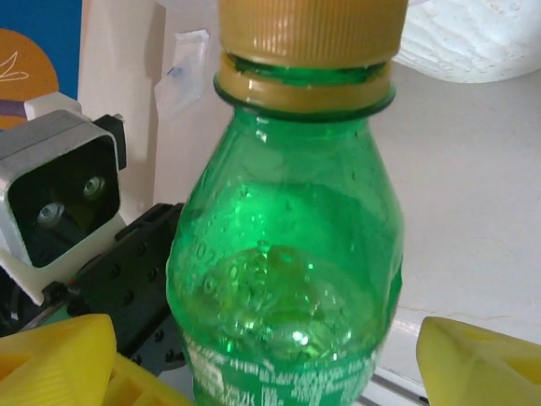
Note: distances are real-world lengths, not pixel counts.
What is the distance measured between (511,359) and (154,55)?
822 millimetres

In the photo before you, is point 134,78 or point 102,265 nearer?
point 102,265

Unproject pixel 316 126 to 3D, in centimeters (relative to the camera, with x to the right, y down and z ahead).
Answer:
(0.9, -1.6, 7.5)

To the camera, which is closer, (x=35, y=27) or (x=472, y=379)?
(x=472, y=379)

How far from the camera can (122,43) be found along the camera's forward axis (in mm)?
711

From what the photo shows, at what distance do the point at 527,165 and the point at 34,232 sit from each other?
12.85 inches

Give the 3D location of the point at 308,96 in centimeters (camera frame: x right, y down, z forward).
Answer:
(0.7, -2.0, 7.0)

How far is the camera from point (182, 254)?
0.096 m

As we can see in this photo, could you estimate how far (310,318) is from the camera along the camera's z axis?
0.279 feet

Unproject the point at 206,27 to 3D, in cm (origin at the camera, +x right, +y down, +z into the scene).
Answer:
(-10.4, -28.5, 58.8)

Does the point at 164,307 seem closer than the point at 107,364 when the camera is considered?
No

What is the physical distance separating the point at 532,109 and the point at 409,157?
101mm

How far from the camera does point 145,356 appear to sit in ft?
0.555

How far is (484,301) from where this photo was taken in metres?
0.306

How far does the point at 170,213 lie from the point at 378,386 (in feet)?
1.008

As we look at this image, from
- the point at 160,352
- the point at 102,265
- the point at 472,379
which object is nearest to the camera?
the point at 472,379

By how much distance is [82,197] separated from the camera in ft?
0.432

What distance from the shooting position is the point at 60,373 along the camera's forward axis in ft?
0.228

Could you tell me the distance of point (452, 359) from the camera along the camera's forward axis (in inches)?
3.12

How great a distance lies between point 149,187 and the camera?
29.02 inches

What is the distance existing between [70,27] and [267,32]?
2.409ft

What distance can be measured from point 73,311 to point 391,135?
318 millimetres

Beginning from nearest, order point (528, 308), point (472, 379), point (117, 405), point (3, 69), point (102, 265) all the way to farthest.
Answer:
point (472, 379) → point (117, 405) → point (102, 265) → point (528, 308) → point (3, 69)
